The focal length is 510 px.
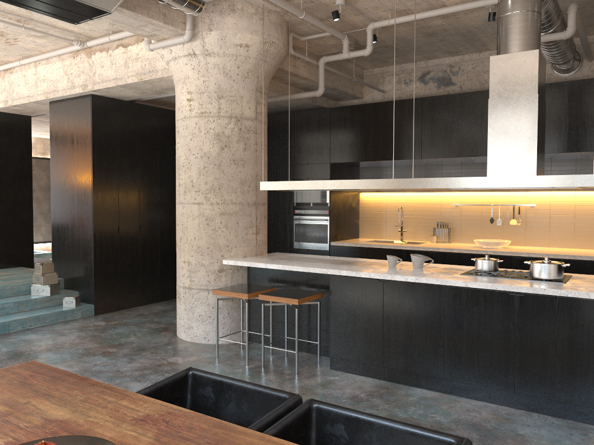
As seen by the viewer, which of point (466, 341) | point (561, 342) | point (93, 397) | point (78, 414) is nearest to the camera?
point (78, 414)

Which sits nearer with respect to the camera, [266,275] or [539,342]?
[539,342]

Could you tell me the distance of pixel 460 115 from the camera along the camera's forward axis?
6798 millimetres

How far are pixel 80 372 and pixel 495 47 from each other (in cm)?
674

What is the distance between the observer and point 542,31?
5219 millimetres

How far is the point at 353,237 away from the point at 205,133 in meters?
3.80

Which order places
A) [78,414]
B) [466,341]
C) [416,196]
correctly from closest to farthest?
1. [78,414]
2. [466,341]
3. [416,196]

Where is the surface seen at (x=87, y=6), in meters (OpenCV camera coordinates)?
(-1.57, -1.63, 3.87)

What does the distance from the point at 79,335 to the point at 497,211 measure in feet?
19.3

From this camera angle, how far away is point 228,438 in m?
1.79

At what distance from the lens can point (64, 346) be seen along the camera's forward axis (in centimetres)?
559

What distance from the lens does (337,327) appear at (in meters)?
4.77

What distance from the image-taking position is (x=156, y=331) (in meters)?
6.22

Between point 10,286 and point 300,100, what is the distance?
16.0ft

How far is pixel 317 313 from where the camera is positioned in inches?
208

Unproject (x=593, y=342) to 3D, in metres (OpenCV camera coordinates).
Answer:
(2.09, 0.85, 3.63)

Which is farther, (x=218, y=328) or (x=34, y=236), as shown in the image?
(x=34, y=236)

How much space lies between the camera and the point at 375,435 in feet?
6.60

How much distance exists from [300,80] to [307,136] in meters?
1.00

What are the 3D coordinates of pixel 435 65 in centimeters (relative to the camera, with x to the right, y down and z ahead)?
(215, -245, 799)

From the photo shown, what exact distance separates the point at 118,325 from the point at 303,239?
3.11 metres

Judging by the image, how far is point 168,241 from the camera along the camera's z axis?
26.7 ft
